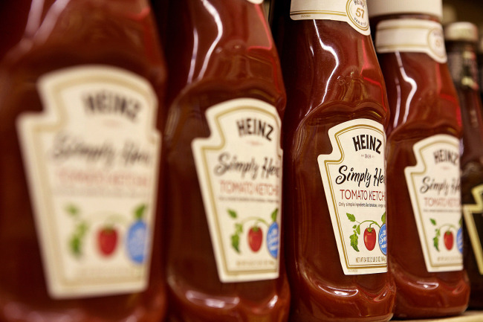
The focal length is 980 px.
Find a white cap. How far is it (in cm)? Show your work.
Position in the image: (461, 32)
Edges: (444, 30), (477, 33)
Apparent size = sqrt((477 - 444)^2 + (33 - 30)^2) = 33 px
True size ≈ 2.6 cm
Distance from the camera = focal length * true size / apparent size = 980 * 2.6 / 33 = 77.2 cm
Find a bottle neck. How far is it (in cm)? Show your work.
Position in the image: (410, 36)
Edges: (371, 24), (443, 42)
Apparent size = sqrt((443 - 371)^2 + (42 - 24)^2) = 74 px
True size ≈ 5.3 cm
Distance from the camera = focal length * true size / apparent size = 980 * 5.3 / 74 = 70.2 cm
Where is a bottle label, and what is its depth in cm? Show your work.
Position in the image: (93, 179)
Edges: (91, 65), (95, 295)
Apparent size = sqrt((95 - 91)^2 + (295 - 65)^2) = 230 px
True size ≈ 11.0 cm
Distance from the camera = focal length * true size / apparent size = 980 * 11.0 / 230 = 46.9 cm
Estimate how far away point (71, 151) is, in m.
0.464
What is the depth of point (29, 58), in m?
0.468
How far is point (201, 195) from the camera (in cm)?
52.3
